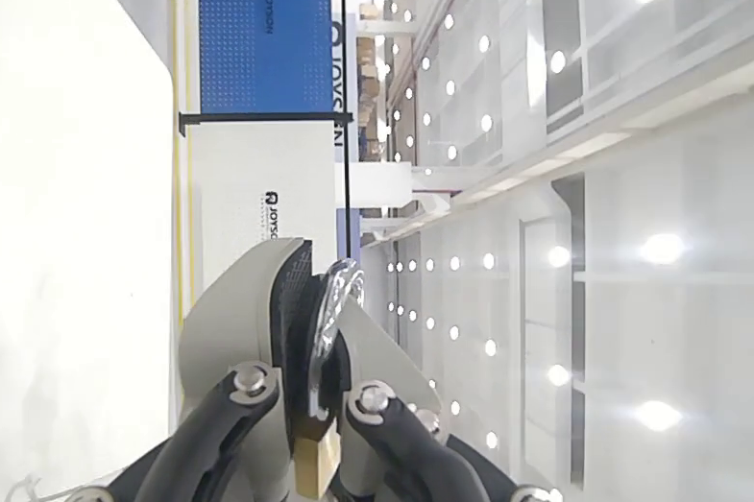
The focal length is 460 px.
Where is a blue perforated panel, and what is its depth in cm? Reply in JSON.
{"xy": [263, 19], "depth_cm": 264.5}
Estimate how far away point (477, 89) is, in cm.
639.4
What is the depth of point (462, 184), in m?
6.544
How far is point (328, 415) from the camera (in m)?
0.125
